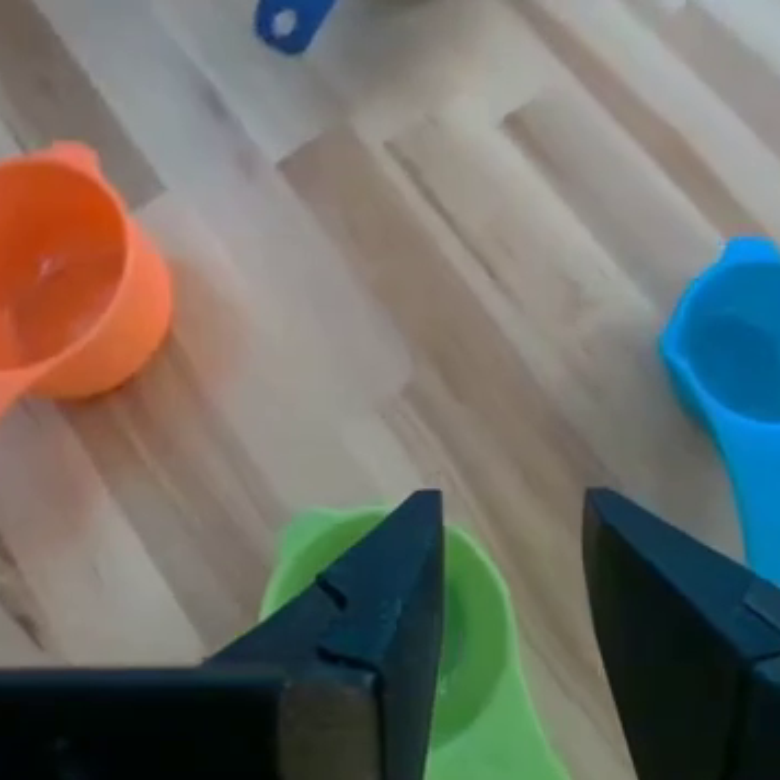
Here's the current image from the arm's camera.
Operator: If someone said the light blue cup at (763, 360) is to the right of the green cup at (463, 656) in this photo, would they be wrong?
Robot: No.
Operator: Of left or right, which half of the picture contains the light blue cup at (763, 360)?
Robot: Right.
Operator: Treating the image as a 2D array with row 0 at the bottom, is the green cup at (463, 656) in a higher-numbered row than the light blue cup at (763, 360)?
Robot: No.
